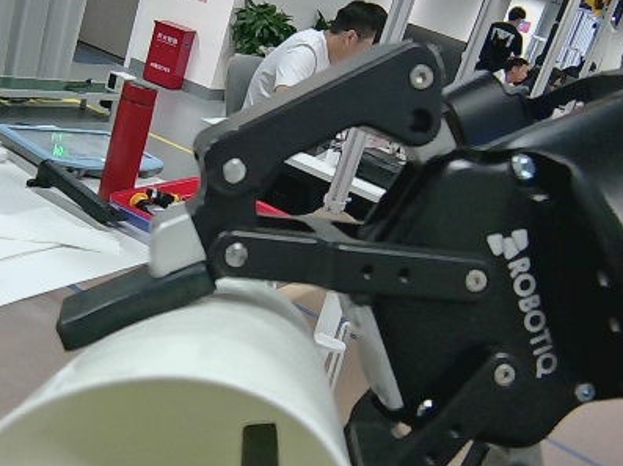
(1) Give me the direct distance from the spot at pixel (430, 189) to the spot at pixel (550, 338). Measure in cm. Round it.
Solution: Straight line: 5 cm.
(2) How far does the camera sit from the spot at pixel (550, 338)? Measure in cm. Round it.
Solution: It's roughly 19 cm from the lens.
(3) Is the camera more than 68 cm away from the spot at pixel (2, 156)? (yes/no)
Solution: Yes
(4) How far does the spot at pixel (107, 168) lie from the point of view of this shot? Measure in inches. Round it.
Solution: Roughly 51 in.
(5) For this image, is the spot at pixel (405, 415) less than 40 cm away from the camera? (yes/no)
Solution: Yes
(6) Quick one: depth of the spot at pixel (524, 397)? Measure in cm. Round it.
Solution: The spot at pixel (524, 397) sits about 19 cm away.
